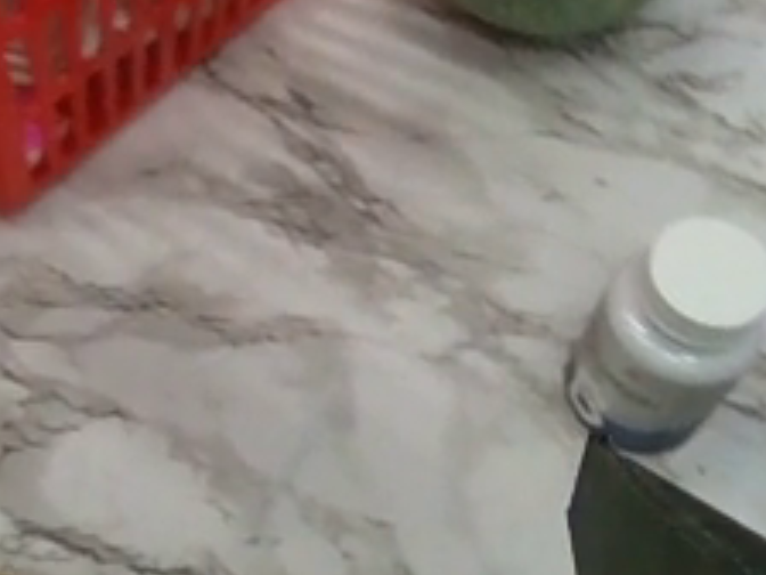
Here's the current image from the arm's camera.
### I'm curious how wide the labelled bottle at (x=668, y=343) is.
0.048 m.

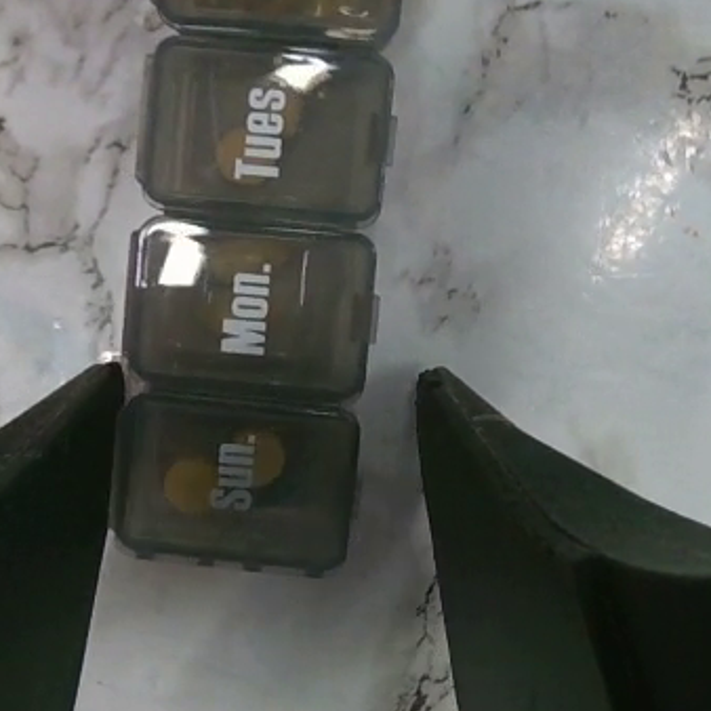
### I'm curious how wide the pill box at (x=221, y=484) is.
0.026 m.

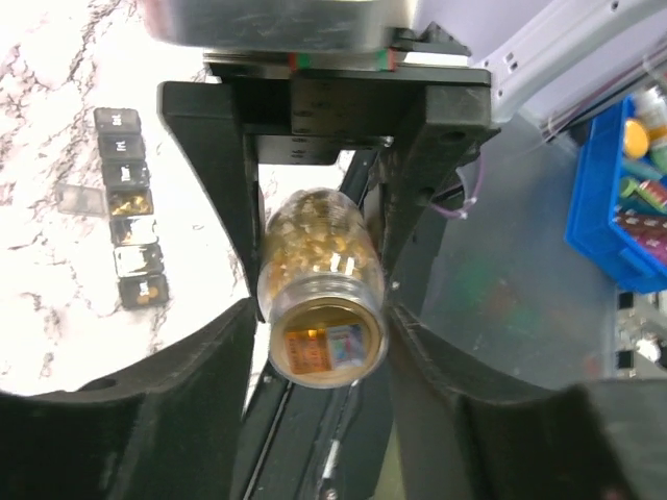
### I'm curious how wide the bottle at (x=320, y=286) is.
0.049 m.

